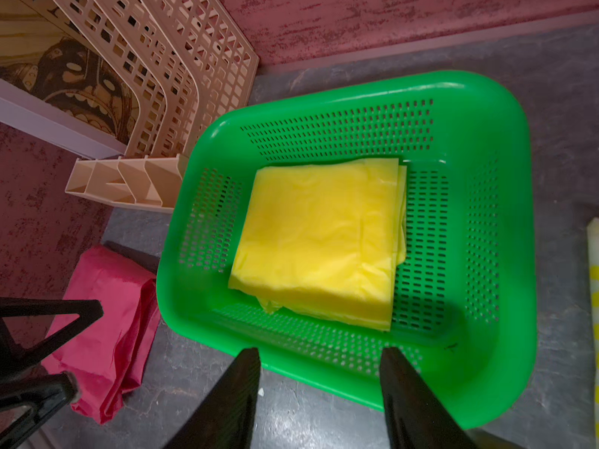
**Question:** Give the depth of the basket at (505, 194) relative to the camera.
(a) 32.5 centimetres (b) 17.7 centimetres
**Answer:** b

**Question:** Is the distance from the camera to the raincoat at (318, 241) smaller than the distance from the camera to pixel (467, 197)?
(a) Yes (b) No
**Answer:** b

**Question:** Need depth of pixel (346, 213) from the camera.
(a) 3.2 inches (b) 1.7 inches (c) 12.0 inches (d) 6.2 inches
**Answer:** c

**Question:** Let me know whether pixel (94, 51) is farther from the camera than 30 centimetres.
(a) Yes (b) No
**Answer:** a

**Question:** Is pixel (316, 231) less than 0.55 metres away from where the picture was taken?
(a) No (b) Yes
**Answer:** b

